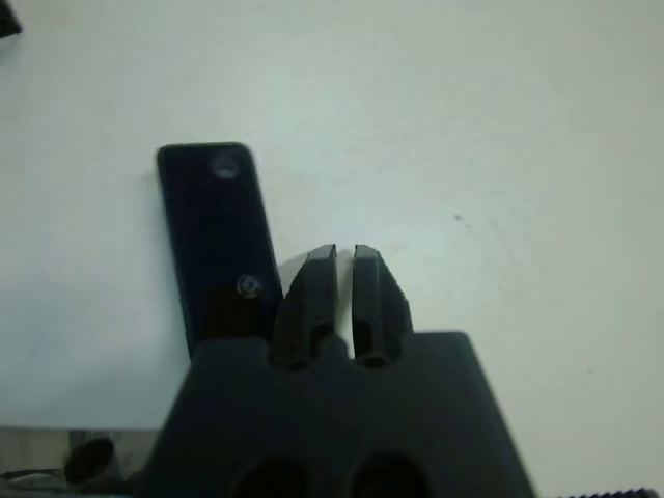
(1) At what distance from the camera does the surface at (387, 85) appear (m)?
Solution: The depth is 0.138m.
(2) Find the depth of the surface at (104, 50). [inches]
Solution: Looks like 4.1in.
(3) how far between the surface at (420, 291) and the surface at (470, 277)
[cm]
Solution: About 2.6cm, straight-line.
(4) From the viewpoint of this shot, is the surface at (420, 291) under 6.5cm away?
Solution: no
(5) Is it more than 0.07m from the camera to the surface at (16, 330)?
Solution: yes
